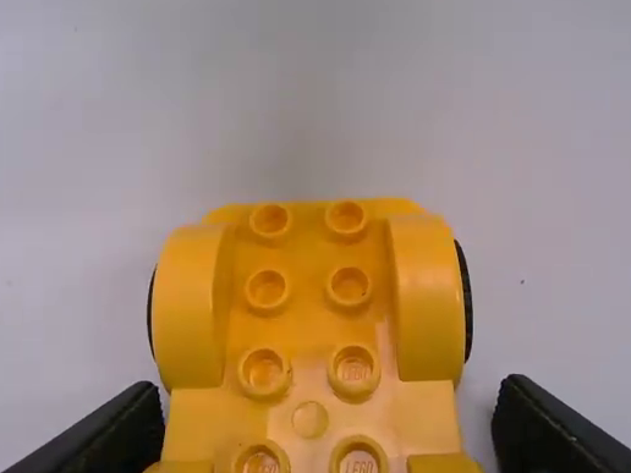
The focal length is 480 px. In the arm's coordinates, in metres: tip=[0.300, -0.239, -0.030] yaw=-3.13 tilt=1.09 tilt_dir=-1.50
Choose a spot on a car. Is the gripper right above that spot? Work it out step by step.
Car: at (307, 344)
Spot straight below the gripper: (329, 405)
Gap right in the image ≈ -0.001 m
Gap up in the image ≈ 0.004 m
Image right, in the arm's axes = (cos(yaw), sin(yaw)) = (cos(-3.13), sin(-3.13)) = (-1.000, -0.012)
Image up, in the arm's axes = (-sin(yaw), cos(yaw)) = (0.012, -1.000)
Move = gap right × image right + gap up × image up = -0.001 × (-1.000, -0.012) + 0.004 × (0.012, -1.000) = (0.001, -0.004) m
Goal = tip + move = (0.300, -0.239) + (0.001, -0.004) = (0.301, -0.243) m
Distance to move = √(0.001² + (-0.004)²) = 0.004 m
Lined up (within 0.02 m)? 0.004 < 0.02, so yes
